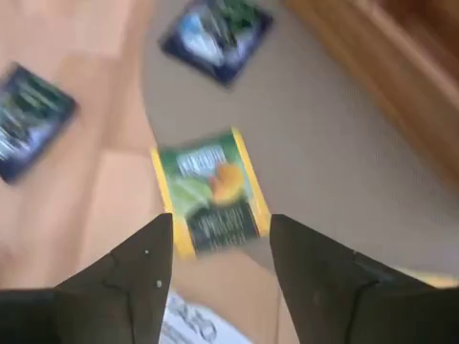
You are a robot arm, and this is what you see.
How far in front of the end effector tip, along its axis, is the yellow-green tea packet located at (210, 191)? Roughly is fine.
96 millimetres.
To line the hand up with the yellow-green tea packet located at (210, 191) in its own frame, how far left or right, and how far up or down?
Move 1 millimetre to the left and 29 millimetres down.
